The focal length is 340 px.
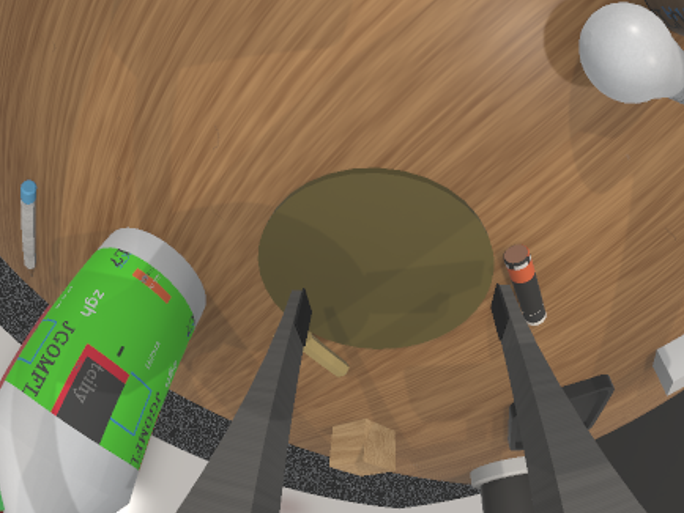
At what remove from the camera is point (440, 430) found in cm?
24.5

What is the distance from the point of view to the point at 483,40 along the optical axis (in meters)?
0.076

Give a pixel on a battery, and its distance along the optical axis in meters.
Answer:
(525, 284), 0.119 meters

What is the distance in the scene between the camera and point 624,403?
0.224 m

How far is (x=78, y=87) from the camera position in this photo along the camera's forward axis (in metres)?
0.099

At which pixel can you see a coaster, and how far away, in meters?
(377, 257), 0.127 meters

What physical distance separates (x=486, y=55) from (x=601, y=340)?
17.7cm

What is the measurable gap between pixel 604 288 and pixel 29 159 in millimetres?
303

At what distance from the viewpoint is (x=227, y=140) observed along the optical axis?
4.24 inches

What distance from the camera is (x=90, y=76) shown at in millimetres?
95

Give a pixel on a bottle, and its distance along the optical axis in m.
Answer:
[98, 391], 0.091 m

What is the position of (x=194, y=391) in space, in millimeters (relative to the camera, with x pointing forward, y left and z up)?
(248, 122, -110)

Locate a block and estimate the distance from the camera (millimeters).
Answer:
(363, 447), 218 millimeters

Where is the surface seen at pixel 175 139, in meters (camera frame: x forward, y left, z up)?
(0.109, 0.062, 0.040)

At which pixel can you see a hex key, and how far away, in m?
(325,356), 0.170 m

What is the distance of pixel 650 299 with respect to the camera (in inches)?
5.24

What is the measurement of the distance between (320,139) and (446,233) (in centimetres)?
5.4

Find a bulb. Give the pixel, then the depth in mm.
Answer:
[642,59], 47 mm

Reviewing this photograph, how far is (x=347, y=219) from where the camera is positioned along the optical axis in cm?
11.7

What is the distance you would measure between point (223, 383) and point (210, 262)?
122 millimetres
